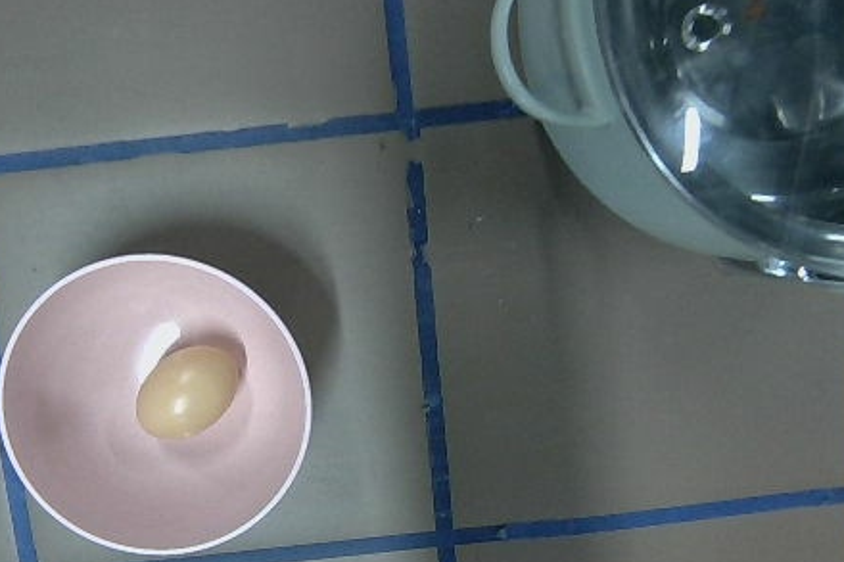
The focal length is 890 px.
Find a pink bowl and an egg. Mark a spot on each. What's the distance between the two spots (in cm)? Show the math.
Pink bowl: pixel (135, 491), depth ≈ 47.4 cm
Egg: pixel (187, 392), depth ≈ 45.0 cm
Difference across the image ≈ 6.3 cm
Depth difference = 47.4 - 45.0 = 2.4 cm
Distance = √(difference across the image² + depth difference²) = √(6.3² + 2.4²) = 6.7 cm
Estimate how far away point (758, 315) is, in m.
0.487
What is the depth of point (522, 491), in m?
0.506
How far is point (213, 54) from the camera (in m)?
0.458
